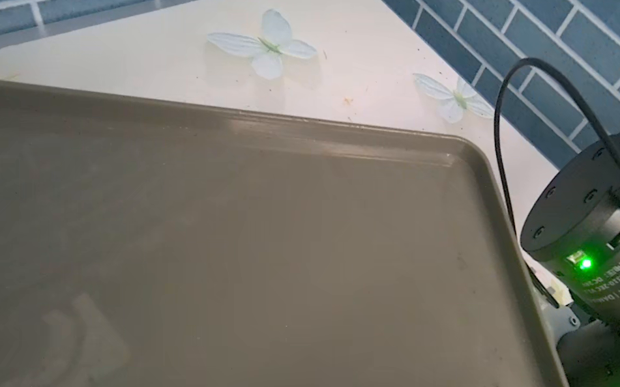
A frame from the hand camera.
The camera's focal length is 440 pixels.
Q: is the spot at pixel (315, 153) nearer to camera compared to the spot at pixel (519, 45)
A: yes
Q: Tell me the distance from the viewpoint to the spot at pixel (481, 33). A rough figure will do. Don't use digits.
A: twenty-four inches
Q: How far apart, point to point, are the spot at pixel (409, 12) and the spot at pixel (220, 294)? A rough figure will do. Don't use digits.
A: twenty-five inches
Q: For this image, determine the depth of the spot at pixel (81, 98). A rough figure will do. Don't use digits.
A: six inches
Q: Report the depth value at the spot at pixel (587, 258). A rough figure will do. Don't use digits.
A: six inches
